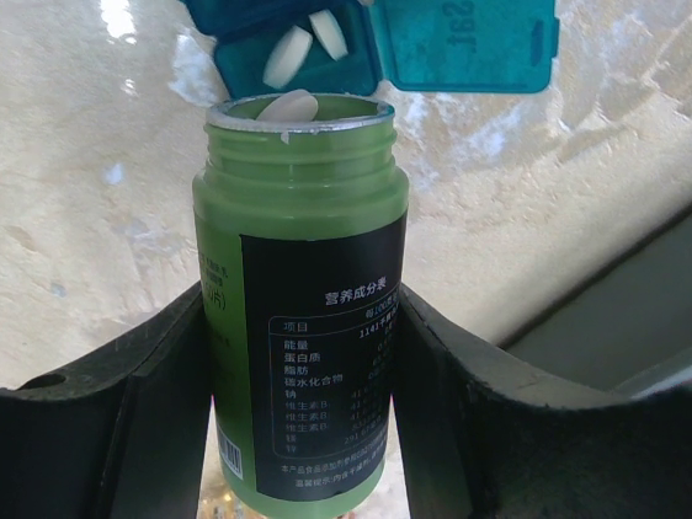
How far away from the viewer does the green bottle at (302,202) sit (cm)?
around 9.1 cm

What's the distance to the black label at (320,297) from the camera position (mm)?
around 97 mm

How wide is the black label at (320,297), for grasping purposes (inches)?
around 1.4 in

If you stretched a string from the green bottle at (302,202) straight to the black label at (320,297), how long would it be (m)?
around 0.020 m

